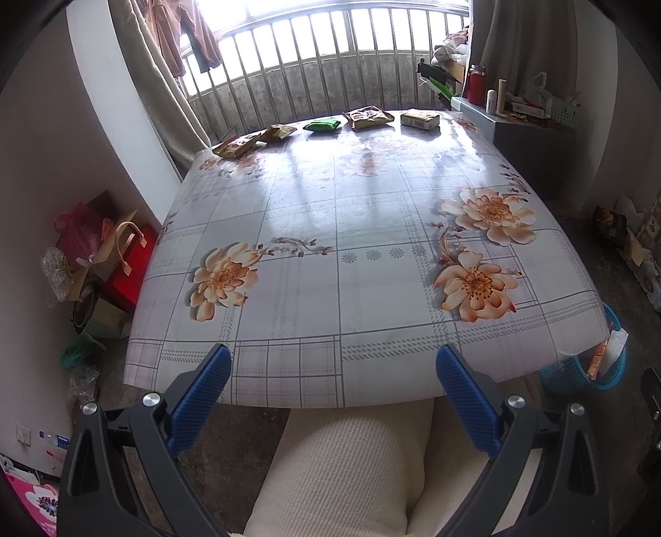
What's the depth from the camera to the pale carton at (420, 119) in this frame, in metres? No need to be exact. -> About 0.42 metres.
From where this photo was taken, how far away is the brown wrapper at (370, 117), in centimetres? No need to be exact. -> About 47 centimetres.
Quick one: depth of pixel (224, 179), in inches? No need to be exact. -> About 17 inches.
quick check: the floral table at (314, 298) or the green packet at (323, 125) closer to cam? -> The floral table.
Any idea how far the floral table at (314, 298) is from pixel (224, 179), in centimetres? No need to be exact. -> About 35 centimetres.
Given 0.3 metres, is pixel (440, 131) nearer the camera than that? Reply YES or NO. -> NO.
